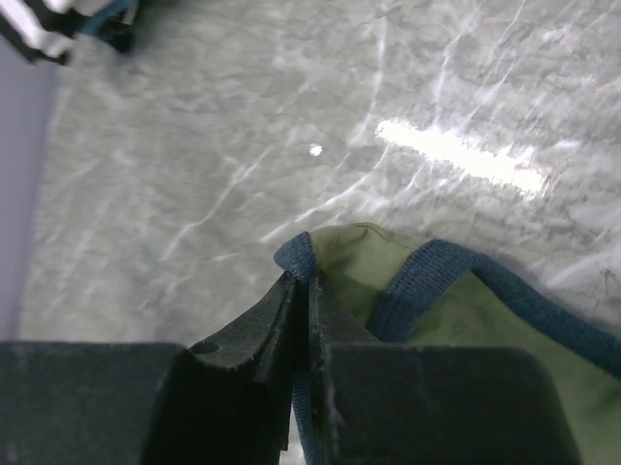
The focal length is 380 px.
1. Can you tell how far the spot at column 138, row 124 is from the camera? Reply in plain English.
That's 30.6cm.
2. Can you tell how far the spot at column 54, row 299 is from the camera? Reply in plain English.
That's 40.6cm.
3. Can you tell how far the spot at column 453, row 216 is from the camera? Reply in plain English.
That's 17.4cm.
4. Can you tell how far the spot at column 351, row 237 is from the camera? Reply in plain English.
That's 16.7cm.
